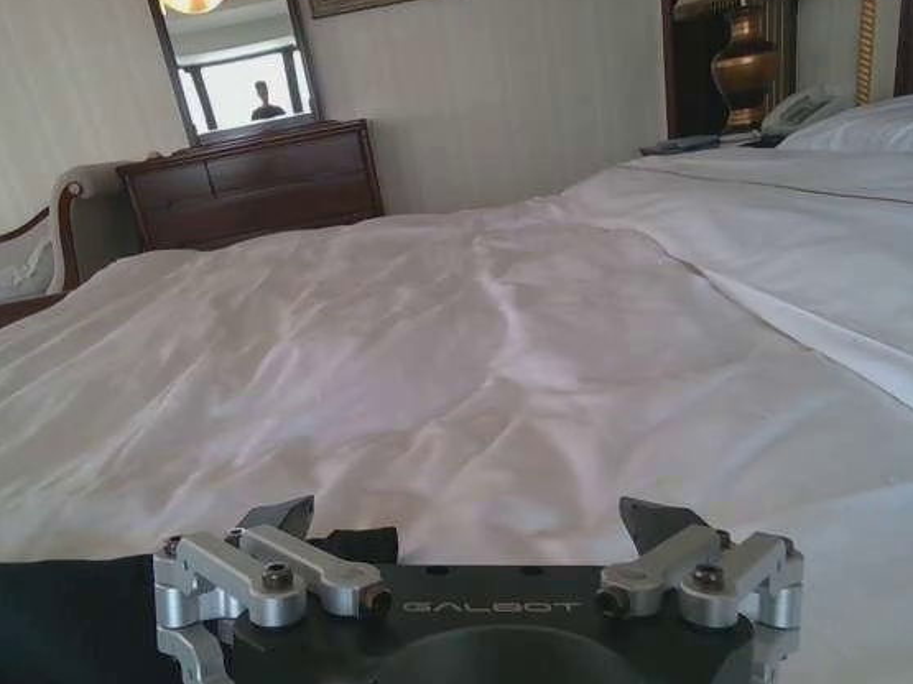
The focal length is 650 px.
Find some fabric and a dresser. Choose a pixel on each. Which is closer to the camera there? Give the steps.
Fabric: pixel (721, 332), depth ~ 58.2 cm
Dresser: pixel (224, 193), depth ~ 297.0 cm
Depths: 58.2 < 297.0
Answer: fabric
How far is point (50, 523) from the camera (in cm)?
45.5
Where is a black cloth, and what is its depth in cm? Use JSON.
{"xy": [41, 660], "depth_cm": 30.7}
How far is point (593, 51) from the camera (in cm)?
328.1
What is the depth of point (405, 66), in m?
3.268
